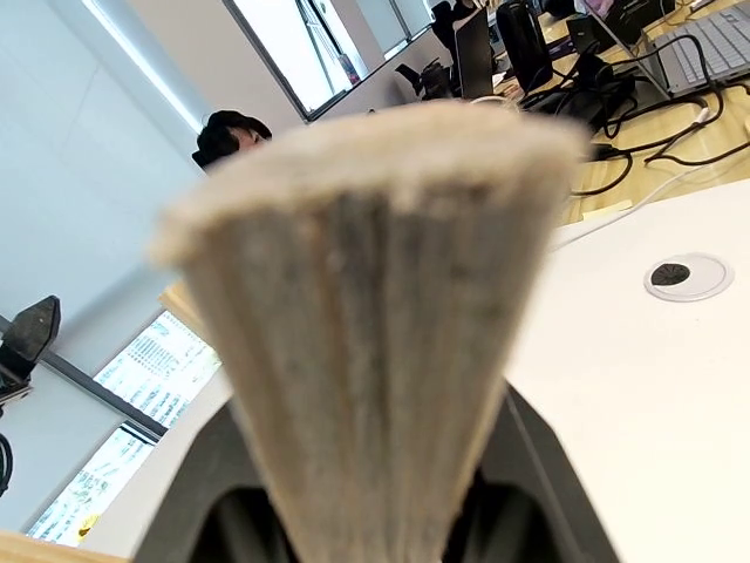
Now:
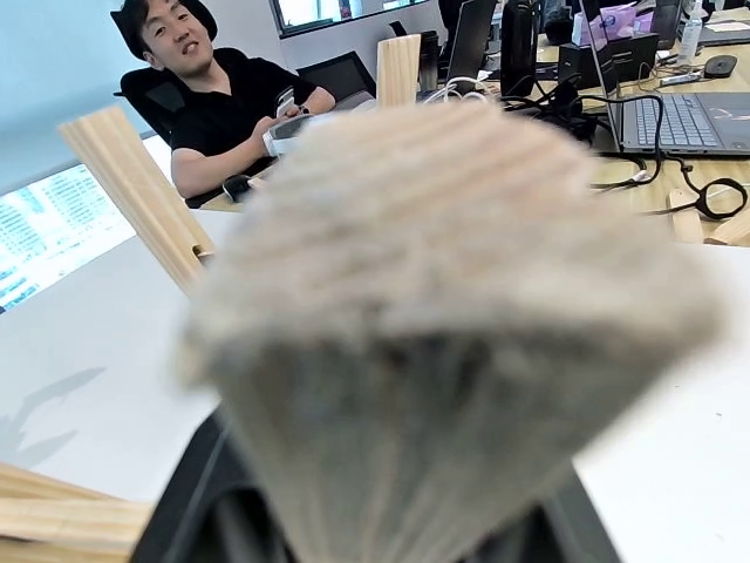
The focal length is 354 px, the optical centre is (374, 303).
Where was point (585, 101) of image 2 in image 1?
[615, 66]
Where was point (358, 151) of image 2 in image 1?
moved
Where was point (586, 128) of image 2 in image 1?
[624, 89]
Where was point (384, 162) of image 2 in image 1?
moved
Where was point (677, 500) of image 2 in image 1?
out of view
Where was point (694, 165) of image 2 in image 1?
out of view
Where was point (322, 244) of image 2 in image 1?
moved
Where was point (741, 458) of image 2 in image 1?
out of view
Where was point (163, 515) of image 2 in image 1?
on the gripper
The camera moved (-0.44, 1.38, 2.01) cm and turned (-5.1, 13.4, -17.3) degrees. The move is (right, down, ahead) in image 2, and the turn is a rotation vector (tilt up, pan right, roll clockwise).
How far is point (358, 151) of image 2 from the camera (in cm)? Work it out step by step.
In image 1: it moved, so can't triangulate
Estimated depth ≈ 5.4 cm
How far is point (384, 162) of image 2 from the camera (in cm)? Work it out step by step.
In image 1: it moved, so can't triangulate
Estimated depth ≈ 5.1 cm
